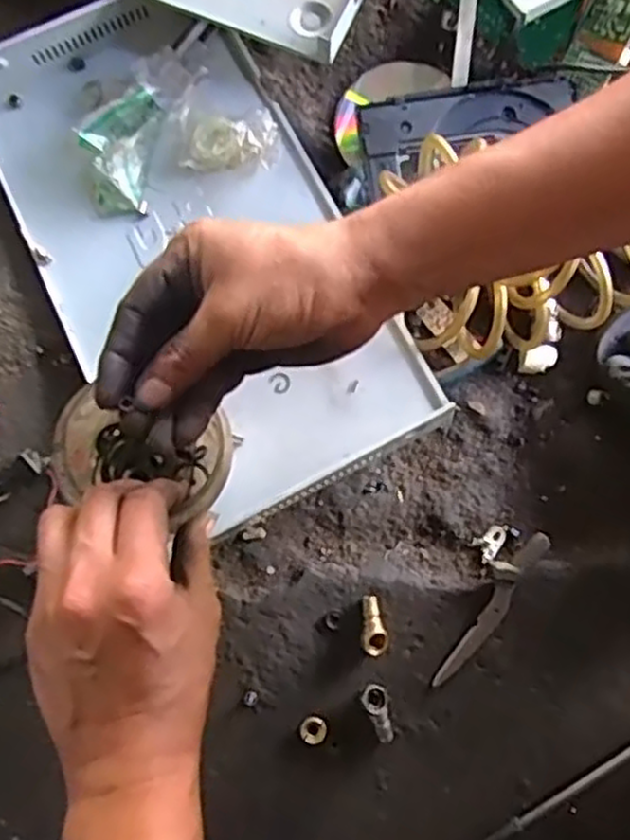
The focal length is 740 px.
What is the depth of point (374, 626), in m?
0.550
